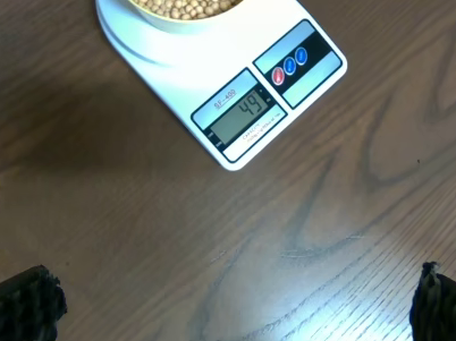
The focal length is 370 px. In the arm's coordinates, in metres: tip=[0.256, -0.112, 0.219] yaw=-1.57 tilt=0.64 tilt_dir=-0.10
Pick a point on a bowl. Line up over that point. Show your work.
Bowl: at (190, 27)
Where the gripper would land: (217, 250)
Gap right in the picture ≈ -0.026 m
Gap up in the picture ≈ 0.166 m
Picture right, in the arm's axes = (cos(yaw), sin(yaw)) = (cos(-1.57), sin(-1.57)) = (0.001, -1.000)
Picture up, in the arm's axes = (-sin(yaw), cos(yaw)) = (1.000, 0.001)
Move = gap right * picture right + gap up * picture up = -0.026 * (0.001, -1.000) + 0.166 * (1.000, 0.001) = (0.166, 0.026) m
Goal = tip + move = (0.256, -0.112) + (0.166, 0.026) = (0.422, -0.086) m
Distance to move = sqrt(0.166^2 + 0.026^2) = 0.168 m
Lined up before moving (within 0.02 m)? 0.168 >= 0.02, so no
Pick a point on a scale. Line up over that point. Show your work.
Scale: at (238, 76)
Where the gripper would land: (217, 250)
Gap right in the picture ≈ 0.014 m
Gap up in the picture ≈ 0.149 m
Picture right, in the arm's axes = (cos(yaw), sin(yaw)) = (cos(-1.57), sin(-1.57)) = (0.001, -1.000)
Picture up, in the arm's axes = (-sin(yaw), cos(yaw)) = (1.000, 0.001)
Move = gap right * picture right + gap up * picture up = 0.014 * (0.001, -1.000) + 0.149 * (1.000, 0.001) = (0.149, -0.014) m
Goal = tip + move = (0.256, -0.112) + (0.149, -0.014) = (0.405, -0.126) m
Distance to move = sqrt(0.149^2 + (-0.014)^2) = 0.150 m
Lined up before moving (within 0.02 m)? 0.150 >= 0.02, so no
